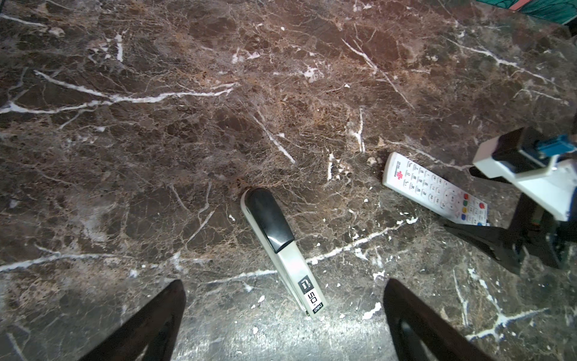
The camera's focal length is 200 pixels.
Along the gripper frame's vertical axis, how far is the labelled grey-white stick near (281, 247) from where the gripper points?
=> 67 millimetres down.
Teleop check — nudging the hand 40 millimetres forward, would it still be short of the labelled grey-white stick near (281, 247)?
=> Yes.
